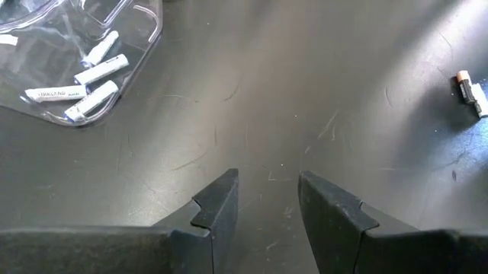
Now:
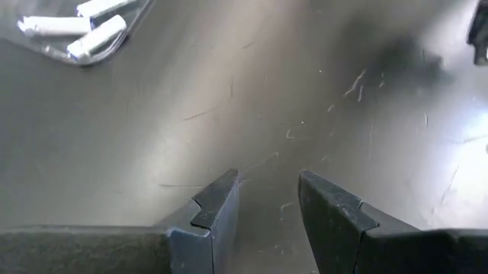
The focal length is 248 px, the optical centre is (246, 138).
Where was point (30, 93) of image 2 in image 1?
[29, 155]
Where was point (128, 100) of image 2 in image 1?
[120, 154]
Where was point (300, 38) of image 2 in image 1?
[274, 88]
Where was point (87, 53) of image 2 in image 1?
[82, 115]
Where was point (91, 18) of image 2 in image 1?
[87, 84]
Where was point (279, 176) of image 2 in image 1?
[263, 216]
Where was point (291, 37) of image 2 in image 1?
[266, 88]
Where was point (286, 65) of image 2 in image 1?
[263, 112]
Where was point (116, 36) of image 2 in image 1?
[109, 98]
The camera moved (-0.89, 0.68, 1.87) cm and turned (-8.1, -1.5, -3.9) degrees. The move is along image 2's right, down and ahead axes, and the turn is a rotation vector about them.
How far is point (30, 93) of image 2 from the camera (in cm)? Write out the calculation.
Same point in image 1: (29, 155)
Lens distortion: small
Corrected for the turn = (29, 155) rotated by (8.1, 1.5, 3.9) degrees = (40, 106)
Parallax in y = 106 − 93 = 13 px
Pixels from centre = 106 − 138 = -32 px
Depth = (focal length × move down − pixels from centre × move ahead) / parallax = (248 × 0.68 − (-32) × 1.87) / 13 = (168.64 − (-59.84)) / 13 = 228.48 / 13 = 17.6 cm
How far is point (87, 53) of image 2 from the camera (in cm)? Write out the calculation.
Same point in image 1: (82, 115)
Lens distortion: small
Corrected for the turn = (82, 115) rotated by (8.1, 1.5, 3.9) degrees = (90, 69)
Parallax in y = 69 − 53 = 16 px
Pixels from centre = 69 − 138 = -69 px
Depth = (focal length × move down − pixels from centre × move ahead) / parallax = (248 × 0.68 − (-69) × 1.87) / 16 = (168.64 − (-129.03)) / 16 = 297.67 / 16 = 18.6 cm
